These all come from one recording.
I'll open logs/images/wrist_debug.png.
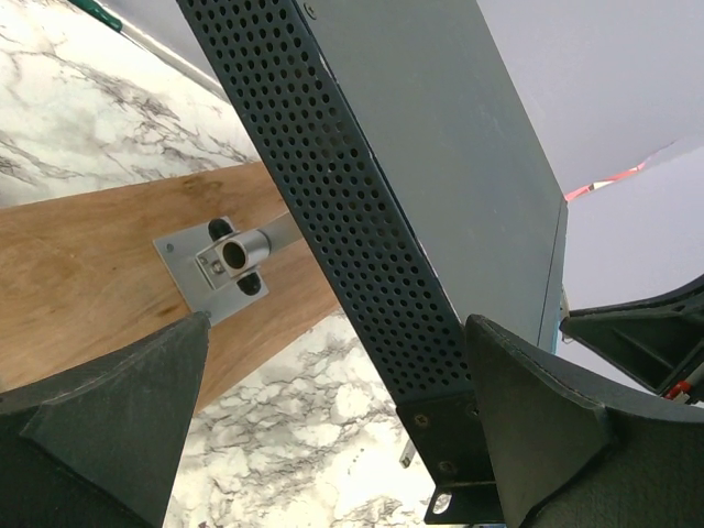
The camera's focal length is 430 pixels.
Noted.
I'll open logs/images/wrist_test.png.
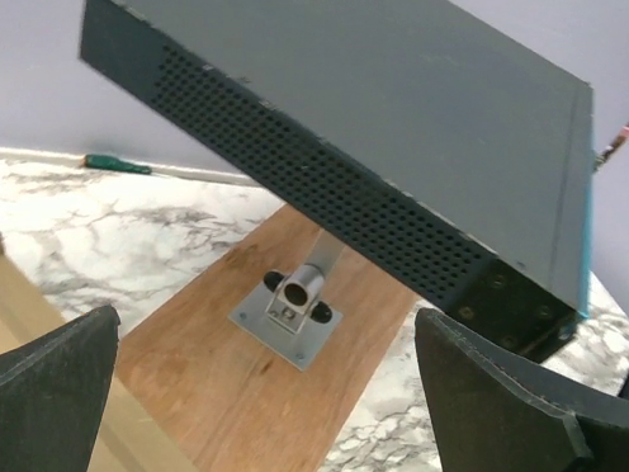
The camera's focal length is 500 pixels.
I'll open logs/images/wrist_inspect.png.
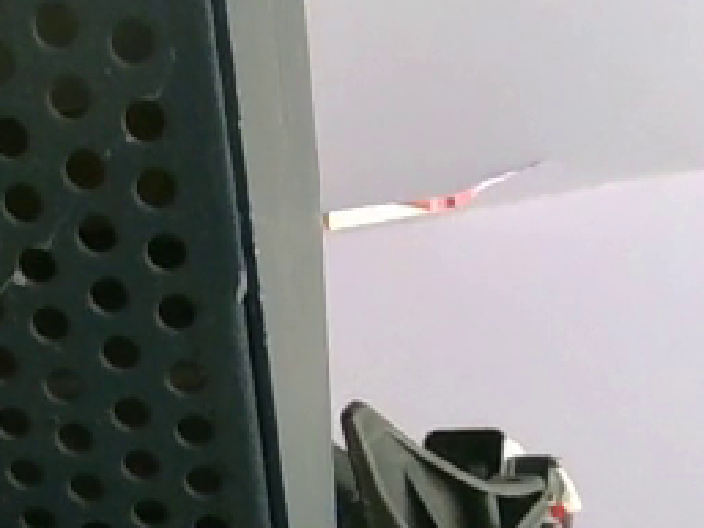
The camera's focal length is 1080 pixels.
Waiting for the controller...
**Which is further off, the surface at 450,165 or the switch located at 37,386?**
The surface at 450,165

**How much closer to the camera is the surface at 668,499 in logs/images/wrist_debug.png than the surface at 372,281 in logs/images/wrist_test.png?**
59.3 cm

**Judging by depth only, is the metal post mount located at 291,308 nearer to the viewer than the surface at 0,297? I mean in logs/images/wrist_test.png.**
No

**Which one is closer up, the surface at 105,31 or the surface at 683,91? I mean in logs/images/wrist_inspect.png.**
The surface at 105,31

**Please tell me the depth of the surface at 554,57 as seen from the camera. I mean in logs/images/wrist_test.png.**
75.6 cm

